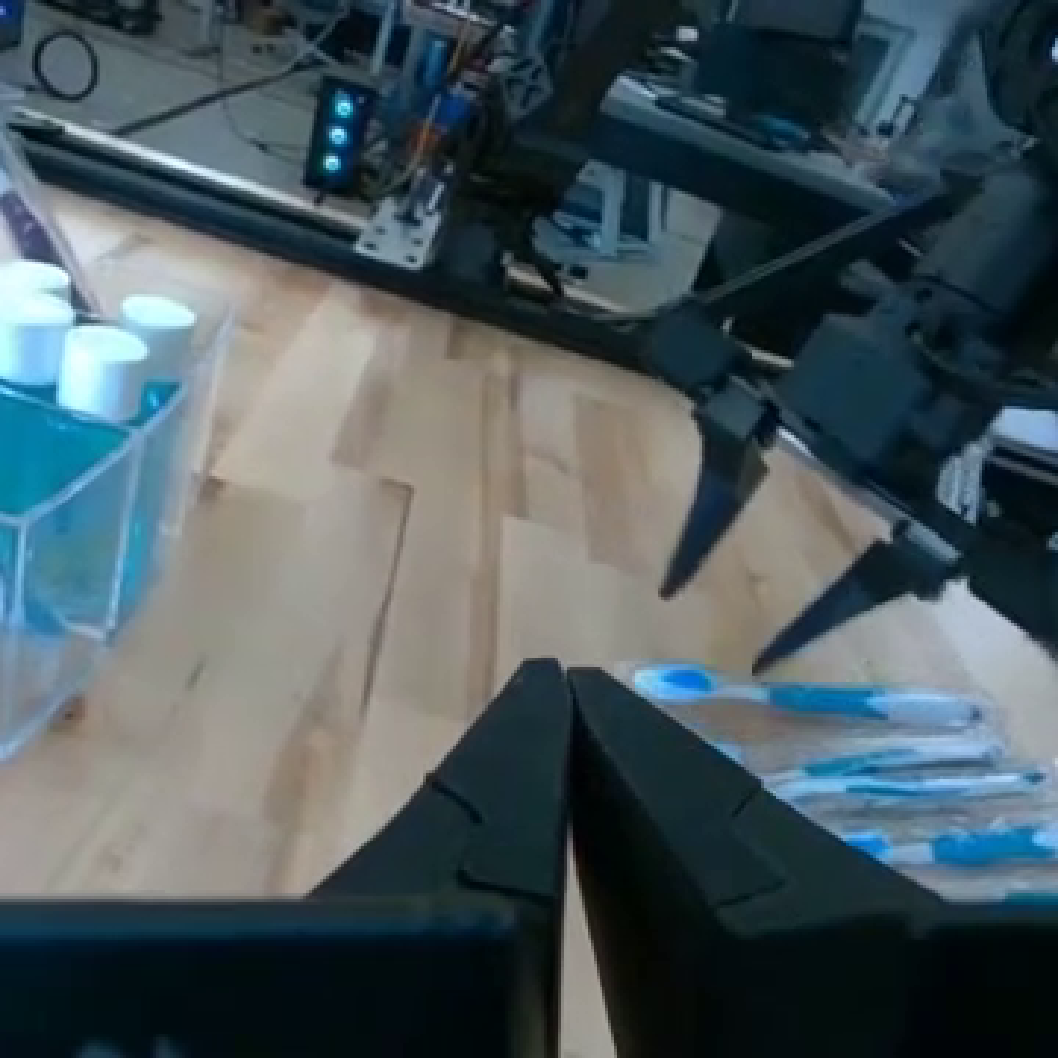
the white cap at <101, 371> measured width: 2.1 cm
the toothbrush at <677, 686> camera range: 37.7 cm
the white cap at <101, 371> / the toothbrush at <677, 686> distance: 23.9 cm
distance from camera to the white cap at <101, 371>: 26.4 cm
